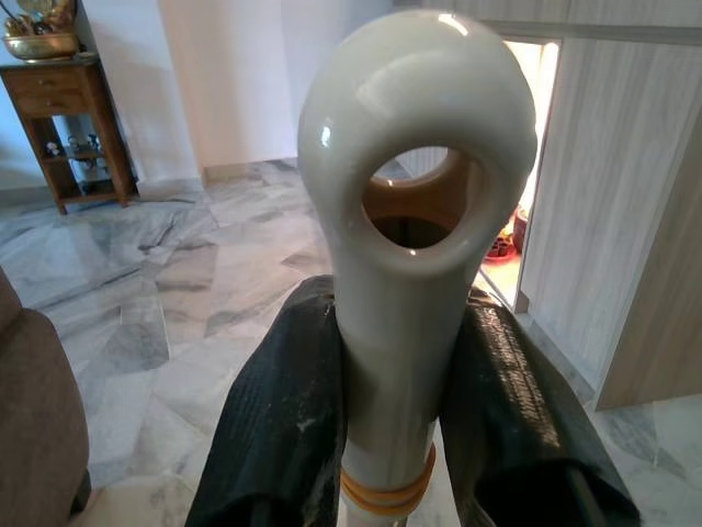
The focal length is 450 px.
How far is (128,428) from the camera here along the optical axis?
1027 mm

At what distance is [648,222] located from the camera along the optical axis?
79.7cm

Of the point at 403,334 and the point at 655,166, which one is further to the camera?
the point at 655,166

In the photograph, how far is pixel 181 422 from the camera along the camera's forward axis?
103.3 cm

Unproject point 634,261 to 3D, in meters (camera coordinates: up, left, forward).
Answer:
(0.001, -0.531, 0.837)

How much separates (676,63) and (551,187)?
1.260ft

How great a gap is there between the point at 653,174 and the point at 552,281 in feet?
1.28

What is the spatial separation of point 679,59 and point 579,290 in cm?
48.8

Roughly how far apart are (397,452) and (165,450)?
1045 millimetres

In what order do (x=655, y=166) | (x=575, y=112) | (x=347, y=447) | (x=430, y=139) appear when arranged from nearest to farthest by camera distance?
1. (x=430, y=139)
2. (x=347, y=447)
3. (x=655, y=166)
4. (x=575, y=112)

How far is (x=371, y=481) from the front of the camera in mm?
94

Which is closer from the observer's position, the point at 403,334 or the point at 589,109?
the point at 403,334

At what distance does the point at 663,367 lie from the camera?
0.95 metres

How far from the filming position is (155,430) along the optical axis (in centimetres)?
101.6

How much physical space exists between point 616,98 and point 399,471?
94.7 cm

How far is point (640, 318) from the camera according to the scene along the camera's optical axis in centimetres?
86.5

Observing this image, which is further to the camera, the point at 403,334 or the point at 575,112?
the point at 575,112

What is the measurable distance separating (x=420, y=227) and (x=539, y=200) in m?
1.16

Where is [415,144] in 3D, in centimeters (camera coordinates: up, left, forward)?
(1.6, -0.8, 6.0)

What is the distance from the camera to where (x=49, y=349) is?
780 millimetres

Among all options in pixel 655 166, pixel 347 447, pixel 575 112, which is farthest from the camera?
pixel 575 112

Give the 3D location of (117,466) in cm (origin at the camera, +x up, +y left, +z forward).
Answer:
(-43.3, 50.2, 94.3)

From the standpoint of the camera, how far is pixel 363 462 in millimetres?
91
